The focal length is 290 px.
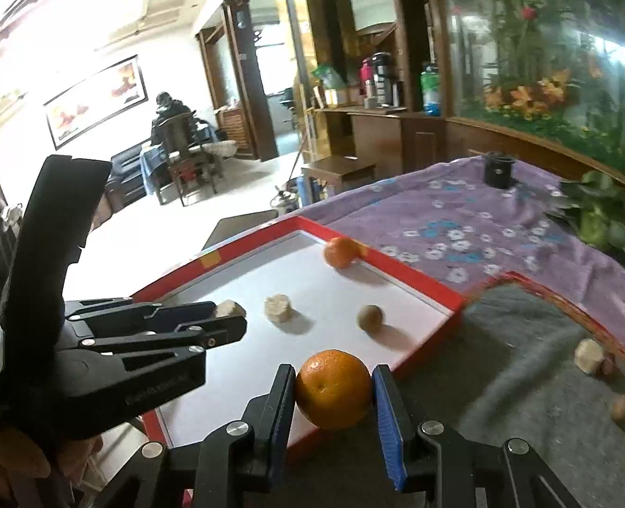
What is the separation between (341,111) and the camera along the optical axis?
68.78 inches

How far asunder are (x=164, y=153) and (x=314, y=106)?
6.612 feet

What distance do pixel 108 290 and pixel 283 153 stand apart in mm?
2908

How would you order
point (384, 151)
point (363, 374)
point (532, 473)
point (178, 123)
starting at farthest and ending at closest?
1. point (178, 123)
2. point (384, 151)
3. point (363, 374)
4. point (532, 473)

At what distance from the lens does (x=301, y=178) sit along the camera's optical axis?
6.425ft

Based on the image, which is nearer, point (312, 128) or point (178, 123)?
point (312, 128)

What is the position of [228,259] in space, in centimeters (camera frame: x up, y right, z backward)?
(-0.6, -10.9, -36.6)

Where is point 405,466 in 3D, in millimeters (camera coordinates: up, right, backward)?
(-53, 24, -56)

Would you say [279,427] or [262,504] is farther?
[262,504]

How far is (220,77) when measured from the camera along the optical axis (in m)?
3.94

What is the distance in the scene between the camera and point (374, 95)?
1.66m

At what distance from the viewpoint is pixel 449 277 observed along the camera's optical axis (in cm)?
29.6

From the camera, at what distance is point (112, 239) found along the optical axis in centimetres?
275.6

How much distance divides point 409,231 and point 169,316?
0.32m

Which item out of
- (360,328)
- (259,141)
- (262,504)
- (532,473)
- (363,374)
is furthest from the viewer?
(259,141)

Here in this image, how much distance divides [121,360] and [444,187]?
21.07 inches

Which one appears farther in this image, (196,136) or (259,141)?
(259,141)

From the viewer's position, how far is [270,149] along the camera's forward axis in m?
3.81

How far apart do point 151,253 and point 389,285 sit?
7.779ft

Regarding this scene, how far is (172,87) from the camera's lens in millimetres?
3750

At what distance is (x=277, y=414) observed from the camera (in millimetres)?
79

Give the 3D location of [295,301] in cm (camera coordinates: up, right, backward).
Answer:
(-4.8, -1.7, -28.5)

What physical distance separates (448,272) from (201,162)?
322.5 cm
